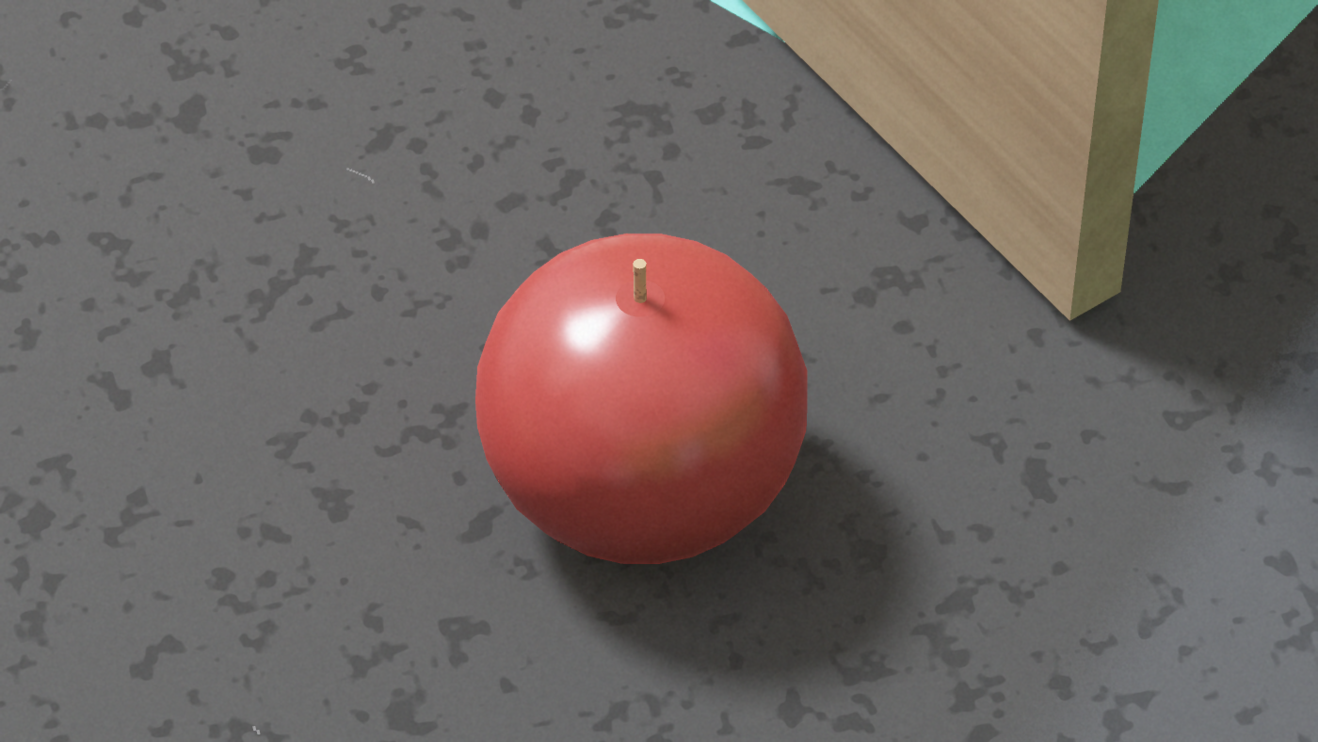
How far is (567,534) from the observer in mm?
753

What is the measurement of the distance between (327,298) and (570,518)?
104 millimetres

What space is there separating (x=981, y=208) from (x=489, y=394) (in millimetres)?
132

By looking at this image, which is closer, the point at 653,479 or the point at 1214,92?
the point at 653,479

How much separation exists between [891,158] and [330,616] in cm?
17.2

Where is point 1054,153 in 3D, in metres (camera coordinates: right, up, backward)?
(0.081, 0.045, -0.786)

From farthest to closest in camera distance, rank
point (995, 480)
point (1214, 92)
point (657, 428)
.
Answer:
1. point (1214, 92)
2. point (995, 480)
3. point (657, 428)

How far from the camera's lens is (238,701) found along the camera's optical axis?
0.757 meters

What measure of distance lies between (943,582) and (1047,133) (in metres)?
0.095

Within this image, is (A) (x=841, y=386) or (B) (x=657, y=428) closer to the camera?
(B) (x=657, y=428)

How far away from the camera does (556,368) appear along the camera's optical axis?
2.423 feet

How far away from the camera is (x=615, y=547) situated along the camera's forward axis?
75.1cm

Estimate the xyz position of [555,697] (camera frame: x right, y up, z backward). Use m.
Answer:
(-0.020, -0.065, -0.757)

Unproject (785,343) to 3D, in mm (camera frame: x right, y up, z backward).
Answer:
(25, 5, -754)

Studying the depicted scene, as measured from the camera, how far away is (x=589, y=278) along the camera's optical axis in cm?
74.8

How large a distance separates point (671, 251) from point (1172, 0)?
0.597 feet

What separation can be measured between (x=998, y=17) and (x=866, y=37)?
5.8cm

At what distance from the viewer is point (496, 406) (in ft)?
2.457

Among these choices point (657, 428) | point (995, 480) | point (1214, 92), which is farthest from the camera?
point (1214, 92)

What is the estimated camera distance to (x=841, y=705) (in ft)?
2.479

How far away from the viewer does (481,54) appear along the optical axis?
0.871 metres

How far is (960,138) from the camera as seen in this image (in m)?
0.818
